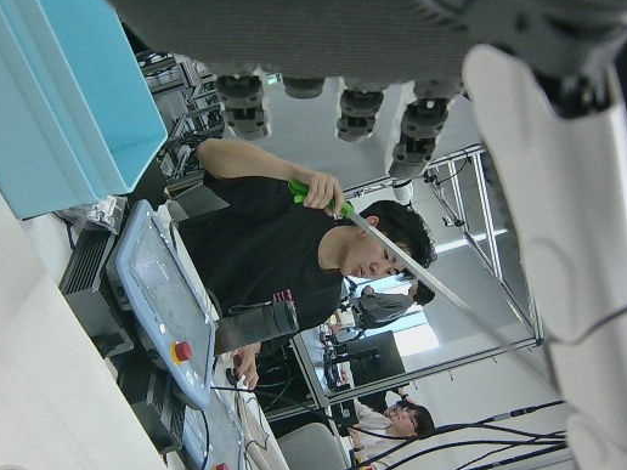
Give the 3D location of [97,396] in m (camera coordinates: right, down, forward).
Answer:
(-0.237, 0.178, 0.621)

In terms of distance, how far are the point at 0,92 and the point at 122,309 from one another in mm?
348

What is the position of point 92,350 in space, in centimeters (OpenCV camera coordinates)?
(-24.9, 13.0, 63.6)

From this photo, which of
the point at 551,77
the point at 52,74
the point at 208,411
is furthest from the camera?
the point at 208,411

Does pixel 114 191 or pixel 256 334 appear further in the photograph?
pixel 256 334

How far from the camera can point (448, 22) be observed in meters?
0.08

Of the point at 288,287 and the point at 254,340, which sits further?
the point at 288,287

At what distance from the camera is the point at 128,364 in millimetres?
812

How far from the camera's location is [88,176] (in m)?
0.55

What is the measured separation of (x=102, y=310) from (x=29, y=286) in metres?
0.20

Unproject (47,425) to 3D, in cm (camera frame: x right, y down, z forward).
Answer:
(-24.6, 17.7, 52.3)

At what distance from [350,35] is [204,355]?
0.92 meters

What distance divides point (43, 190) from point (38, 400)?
20.1 centimetres

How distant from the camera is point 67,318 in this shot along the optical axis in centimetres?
60.3

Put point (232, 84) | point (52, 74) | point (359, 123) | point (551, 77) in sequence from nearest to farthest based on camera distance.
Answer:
point (551, 77) < point (232, 84) < point (359, 123) < point (52, 74)

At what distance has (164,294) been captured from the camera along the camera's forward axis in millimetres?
866

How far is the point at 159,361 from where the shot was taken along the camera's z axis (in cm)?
81.2

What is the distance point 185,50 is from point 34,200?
53.5 cm

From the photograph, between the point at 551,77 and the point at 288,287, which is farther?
the point at 288,287

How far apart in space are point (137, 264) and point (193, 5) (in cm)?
76.3

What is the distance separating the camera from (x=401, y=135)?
0.22 m

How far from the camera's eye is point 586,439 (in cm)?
9.2

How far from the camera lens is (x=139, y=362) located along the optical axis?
2.676ft
